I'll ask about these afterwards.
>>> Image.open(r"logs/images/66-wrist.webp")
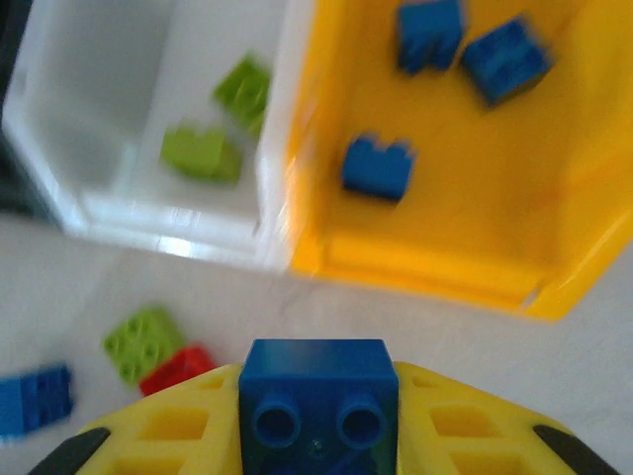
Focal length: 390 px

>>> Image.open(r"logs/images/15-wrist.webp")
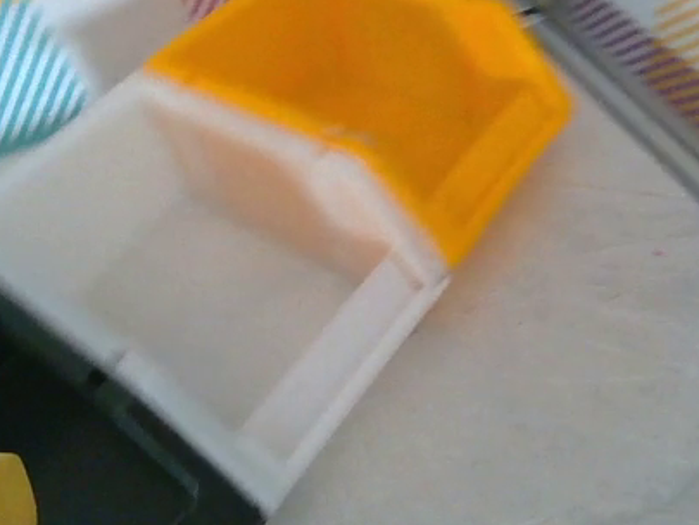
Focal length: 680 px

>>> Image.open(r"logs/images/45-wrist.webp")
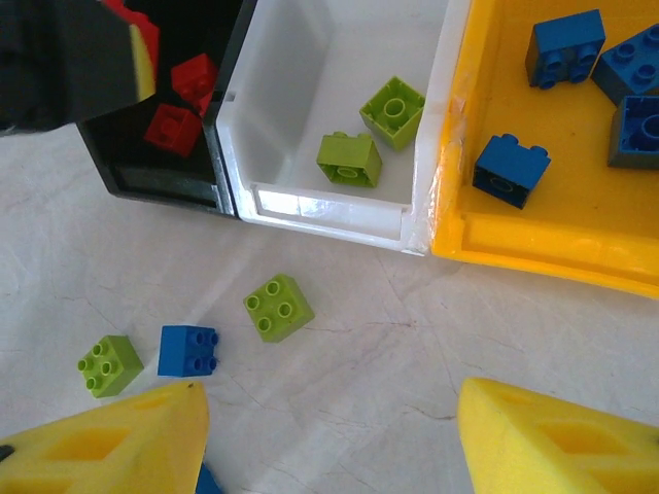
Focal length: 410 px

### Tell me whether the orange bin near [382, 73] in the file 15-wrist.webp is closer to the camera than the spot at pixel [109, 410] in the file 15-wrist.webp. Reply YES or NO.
NO

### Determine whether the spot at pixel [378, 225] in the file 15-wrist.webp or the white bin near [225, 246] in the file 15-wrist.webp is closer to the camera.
spot at pixel [378, 225] in the file 15-wrist.webp

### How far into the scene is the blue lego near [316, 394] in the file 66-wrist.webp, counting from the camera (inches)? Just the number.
2.9

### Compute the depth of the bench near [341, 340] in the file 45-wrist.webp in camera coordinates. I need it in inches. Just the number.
9.8

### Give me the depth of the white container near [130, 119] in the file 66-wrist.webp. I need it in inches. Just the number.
8.3

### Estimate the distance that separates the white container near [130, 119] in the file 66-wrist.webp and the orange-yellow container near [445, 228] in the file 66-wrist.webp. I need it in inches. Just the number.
7.1

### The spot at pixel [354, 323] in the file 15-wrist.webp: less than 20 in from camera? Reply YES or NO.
YES

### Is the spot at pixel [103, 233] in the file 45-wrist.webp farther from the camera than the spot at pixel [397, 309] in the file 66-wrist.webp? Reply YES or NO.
YES

